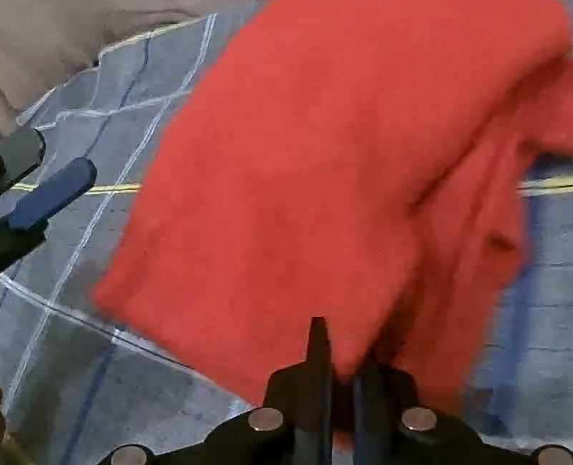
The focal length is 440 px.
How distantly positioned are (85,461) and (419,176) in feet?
0.757

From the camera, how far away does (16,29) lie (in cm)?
59.6

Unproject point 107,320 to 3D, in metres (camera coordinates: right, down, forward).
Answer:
(-0.117, 0.057, 0.268)

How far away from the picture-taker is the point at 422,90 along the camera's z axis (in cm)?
15.0

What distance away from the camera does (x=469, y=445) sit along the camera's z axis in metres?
0.067

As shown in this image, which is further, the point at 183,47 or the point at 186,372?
the point at 183,47

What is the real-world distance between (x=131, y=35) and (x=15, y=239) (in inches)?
16.37

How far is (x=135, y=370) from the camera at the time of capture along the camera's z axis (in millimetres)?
231

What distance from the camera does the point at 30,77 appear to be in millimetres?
723

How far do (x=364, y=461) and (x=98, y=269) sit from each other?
0.279 meters

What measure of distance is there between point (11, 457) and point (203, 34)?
16.67 inches

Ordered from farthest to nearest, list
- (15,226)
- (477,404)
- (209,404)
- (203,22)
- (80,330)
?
(203,22) > (80,330) > (15,226) > (209,404) > (477,404)

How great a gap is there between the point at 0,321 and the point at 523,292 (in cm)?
41.8

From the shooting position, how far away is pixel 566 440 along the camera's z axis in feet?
0.375

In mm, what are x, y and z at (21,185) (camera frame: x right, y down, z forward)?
(-356, -59, 516)

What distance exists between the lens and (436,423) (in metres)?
0.073

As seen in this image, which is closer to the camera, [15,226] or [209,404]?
[209,404]

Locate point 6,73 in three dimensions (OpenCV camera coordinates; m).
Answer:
(-0.566, -0.301, 0.715)

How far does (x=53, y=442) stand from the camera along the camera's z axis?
233 mm

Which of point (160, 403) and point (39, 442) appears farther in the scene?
point (39, 442)

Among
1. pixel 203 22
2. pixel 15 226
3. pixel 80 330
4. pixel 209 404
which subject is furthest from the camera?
pixel 203 22

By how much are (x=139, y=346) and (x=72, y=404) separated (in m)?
0.066

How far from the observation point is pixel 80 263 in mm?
324
